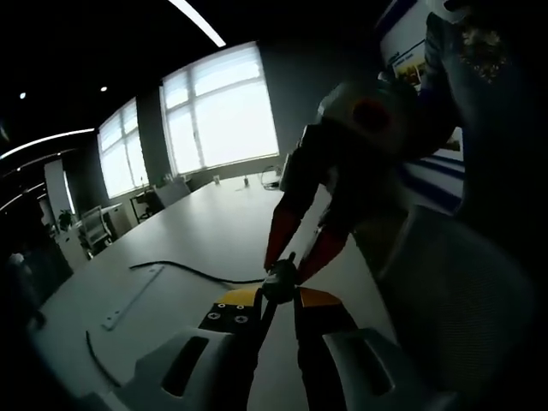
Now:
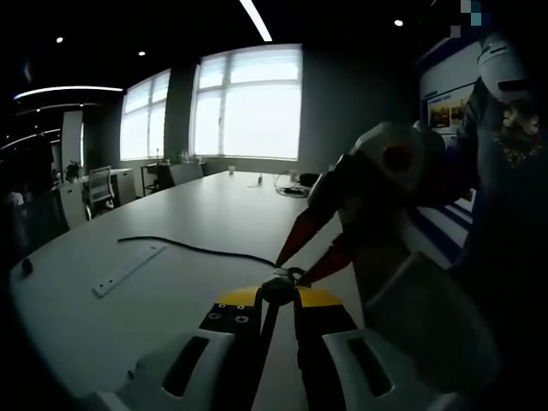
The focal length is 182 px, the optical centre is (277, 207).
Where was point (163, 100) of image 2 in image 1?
[136, 129]
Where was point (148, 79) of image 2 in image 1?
[116, 112]
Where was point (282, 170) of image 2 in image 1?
[266, 167]
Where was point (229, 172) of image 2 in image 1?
[215, 182]
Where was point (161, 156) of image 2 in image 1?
[146, 183]
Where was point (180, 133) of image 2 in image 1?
[159, 156]
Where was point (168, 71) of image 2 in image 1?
[133, 100]
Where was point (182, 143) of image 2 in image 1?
[164, 166]
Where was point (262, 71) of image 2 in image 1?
[224, 76]
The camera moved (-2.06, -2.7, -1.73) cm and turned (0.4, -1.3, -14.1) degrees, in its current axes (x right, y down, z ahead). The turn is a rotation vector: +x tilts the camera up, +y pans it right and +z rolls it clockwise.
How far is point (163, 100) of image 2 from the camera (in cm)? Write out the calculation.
Same point in image 1: (136, 129)
Lens distortion: too large to triangulate
Estimated depth ~ 275.5 cm
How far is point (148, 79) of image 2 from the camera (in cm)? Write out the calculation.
Same point in image 1: (116, 112)
Lens distortion: too large to triangulate
Estimated depth ~ 270.3 cm
